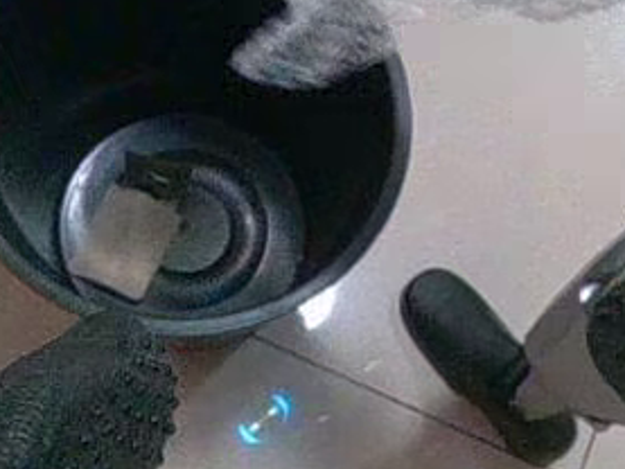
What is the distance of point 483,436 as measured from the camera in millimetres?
704

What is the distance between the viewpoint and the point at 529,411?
674 mm

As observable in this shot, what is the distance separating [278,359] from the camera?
0.70m

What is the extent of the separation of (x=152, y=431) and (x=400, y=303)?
2.068ft

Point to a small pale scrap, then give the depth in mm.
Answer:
(122, 231), 692 mm

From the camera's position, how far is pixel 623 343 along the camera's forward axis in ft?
1.34

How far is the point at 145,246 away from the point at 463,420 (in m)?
0.28

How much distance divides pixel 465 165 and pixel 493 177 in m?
0.03

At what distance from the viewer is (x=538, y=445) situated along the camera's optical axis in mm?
687

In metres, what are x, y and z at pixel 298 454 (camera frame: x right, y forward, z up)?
(-0.010, 0.686, -0.167)

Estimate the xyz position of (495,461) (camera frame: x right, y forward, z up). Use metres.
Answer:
(0.143, 0.701, -0.179)

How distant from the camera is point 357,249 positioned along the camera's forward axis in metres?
0.50

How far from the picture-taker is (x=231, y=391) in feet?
2.26

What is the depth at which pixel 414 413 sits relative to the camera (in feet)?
2.31

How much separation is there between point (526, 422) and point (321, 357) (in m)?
0.17
